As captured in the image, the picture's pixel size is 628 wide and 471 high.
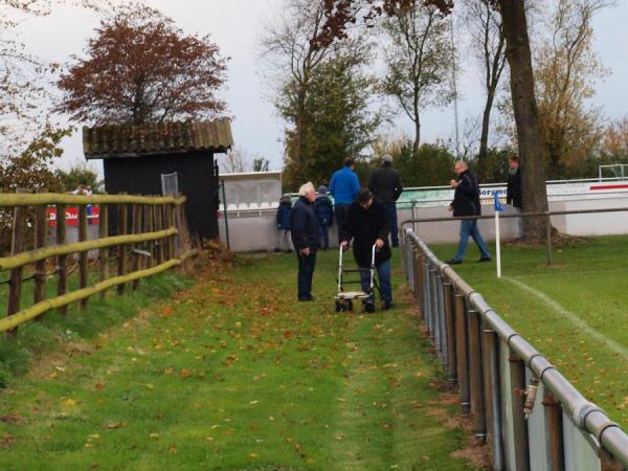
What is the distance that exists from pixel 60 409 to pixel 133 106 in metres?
49.6

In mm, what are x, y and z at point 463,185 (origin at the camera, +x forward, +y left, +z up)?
(23906, -2562, 854)

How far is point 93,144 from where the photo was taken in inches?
1112

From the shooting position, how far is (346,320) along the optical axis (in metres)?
17.2

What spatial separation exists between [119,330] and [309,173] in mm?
50044

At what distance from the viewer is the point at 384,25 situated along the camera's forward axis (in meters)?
65.2

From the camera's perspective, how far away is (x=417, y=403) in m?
10.7

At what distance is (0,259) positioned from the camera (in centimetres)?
1154

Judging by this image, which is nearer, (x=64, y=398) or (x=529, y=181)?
(x=64, y=398)

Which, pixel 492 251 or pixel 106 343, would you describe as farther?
pixel 492 251

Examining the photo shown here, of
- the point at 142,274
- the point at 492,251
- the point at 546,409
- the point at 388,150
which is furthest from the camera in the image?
the point at 388,150

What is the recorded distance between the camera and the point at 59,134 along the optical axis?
26.2 metres

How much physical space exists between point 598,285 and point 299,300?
4.19 meters

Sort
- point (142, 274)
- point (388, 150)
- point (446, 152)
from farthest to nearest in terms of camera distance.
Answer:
1. point (388, 150)
2. point (446, 152)
3. point (142, 274)

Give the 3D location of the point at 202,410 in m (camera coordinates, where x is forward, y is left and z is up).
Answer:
(10.41, 0.83, -1.31)

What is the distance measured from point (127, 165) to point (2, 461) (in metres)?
20.4

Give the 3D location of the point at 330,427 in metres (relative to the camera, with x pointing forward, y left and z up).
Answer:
(9.88, -0.12, -1.36)

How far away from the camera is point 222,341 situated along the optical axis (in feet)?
48.1

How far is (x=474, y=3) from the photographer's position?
6334 cm

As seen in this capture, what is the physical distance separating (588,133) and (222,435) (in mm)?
63834

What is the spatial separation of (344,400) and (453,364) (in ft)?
3.00

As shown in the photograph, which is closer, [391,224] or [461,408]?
[461,408]

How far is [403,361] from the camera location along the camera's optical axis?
13234 millimetres
